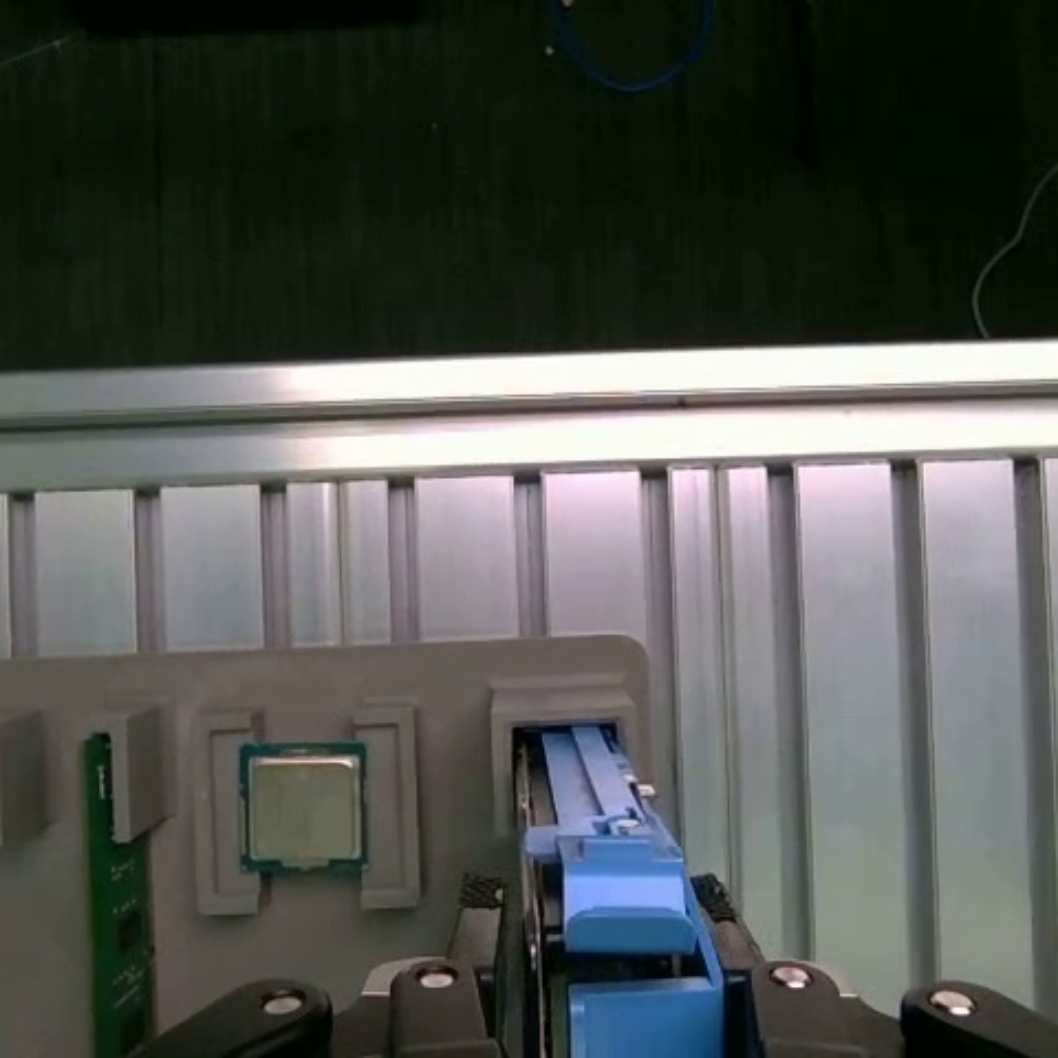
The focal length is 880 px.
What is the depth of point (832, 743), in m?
0.274
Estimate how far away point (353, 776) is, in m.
0.249
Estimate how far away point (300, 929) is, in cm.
26.1
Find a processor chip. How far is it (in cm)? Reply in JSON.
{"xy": [303, 787], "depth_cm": 24.9}
